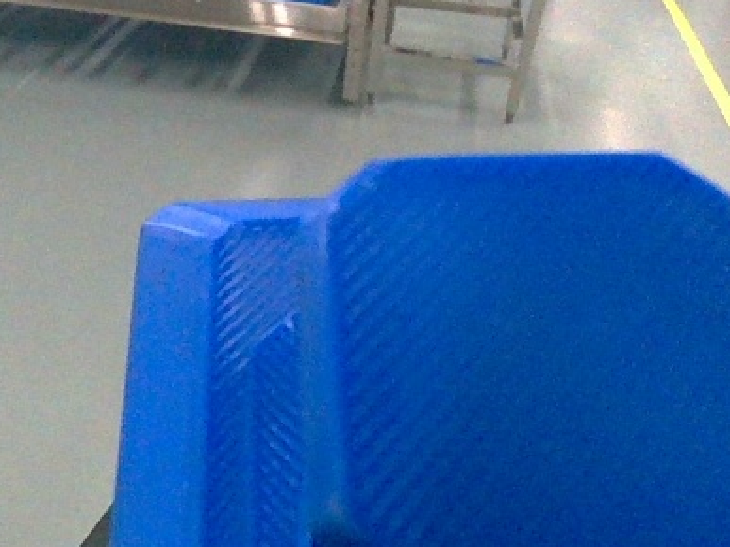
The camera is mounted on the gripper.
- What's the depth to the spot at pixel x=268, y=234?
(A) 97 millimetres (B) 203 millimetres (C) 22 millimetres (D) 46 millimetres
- A
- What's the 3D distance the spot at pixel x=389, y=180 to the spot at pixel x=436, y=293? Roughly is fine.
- 11 millimetres
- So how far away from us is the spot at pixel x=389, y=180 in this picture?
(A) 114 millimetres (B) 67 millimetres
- B
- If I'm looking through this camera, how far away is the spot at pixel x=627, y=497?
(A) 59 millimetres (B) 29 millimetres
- A
